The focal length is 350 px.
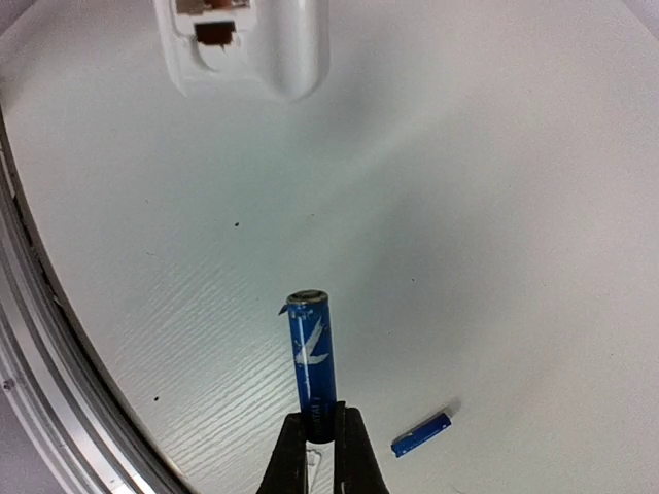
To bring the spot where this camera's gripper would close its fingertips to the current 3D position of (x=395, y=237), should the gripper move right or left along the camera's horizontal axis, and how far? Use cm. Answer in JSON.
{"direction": "right", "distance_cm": 4.9}

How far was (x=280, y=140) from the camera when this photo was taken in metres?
0.24

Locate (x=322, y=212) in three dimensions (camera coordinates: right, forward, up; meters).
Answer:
(0.000, 0.234, 0.023)

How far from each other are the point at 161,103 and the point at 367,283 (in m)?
0.21

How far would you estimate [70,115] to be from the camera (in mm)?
257

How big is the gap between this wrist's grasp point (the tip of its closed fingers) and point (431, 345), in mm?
145

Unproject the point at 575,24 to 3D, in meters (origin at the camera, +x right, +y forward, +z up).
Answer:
(0.271, 0.259, 0.240)

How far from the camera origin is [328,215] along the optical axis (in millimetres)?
233

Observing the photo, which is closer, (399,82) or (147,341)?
(147,341)

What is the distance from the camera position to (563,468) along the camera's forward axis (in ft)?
0.65

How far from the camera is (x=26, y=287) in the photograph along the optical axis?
0.737 feet

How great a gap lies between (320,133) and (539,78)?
0.20m

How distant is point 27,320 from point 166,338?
136 millimetres

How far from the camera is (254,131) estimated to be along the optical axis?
0.24 metres

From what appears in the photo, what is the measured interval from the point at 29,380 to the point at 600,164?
0.52 meters

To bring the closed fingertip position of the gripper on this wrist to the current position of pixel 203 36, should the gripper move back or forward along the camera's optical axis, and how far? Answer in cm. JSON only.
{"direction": "back", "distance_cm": 1.7}

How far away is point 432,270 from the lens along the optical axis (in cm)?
22.5

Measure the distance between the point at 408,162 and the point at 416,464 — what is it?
0.21m

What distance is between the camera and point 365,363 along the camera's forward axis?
0.22 meters

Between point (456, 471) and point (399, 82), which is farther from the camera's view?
point (399, 82)

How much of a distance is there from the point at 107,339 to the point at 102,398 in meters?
0.05

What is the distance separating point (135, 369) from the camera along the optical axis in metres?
0.22

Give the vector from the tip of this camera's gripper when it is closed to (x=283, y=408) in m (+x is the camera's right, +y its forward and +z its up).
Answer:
(-0.025, 0.121, -0.053)

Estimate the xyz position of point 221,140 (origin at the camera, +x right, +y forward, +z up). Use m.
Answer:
(-0.073, 0.245, 0.079)
